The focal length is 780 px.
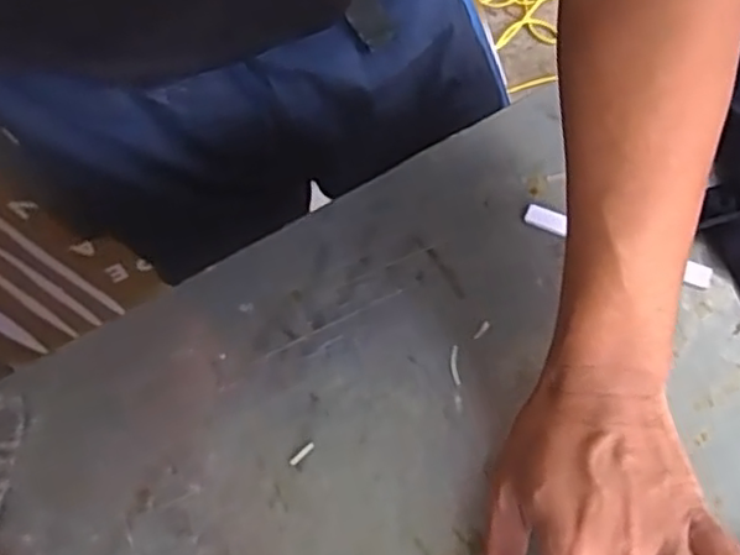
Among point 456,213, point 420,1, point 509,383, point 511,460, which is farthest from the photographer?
point 420,1

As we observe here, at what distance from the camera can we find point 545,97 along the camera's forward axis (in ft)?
1.53

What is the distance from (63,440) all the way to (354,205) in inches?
7.85

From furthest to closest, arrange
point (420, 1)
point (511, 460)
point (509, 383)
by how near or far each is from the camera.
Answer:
1. point (420, 1)
2. point (509, 383)
3. point (511, 460)

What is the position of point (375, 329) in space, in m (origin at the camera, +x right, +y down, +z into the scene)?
(0.006, 0.028, 0.443)

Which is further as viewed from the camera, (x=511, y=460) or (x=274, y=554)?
(x=274, y=554)

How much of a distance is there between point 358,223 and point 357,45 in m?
0.15

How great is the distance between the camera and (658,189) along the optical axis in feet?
0.99

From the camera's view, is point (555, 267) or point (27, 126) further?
point (27, 126)

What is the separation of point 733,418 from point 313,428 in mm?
219

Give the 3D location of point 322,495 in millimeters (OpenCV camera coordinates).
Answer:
(-21, 111, 419)

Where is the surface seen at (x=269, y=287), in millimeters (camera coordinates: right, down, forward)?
(-53, 5, 465)

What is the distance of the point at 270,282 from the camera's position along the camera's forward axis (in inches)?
18.37

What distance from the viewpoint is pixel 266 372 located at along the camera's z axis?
1.473ft

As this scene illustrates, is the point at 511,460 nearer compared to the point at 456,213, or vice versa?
the point at 511,460

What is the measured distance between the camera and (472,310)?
1.418 feet

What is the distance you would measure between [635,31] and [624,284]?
0.340 feet

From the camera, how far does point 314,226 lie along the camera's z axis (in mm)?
472

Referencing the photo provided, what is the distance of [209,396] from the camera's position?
1.488 feet

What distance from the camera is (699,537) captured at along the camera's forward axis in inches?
12.68

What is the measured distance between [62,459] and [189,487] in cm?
7.3

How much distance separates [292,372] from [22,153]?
274mm

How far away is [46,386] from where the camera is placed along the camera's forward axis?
478 millimetres
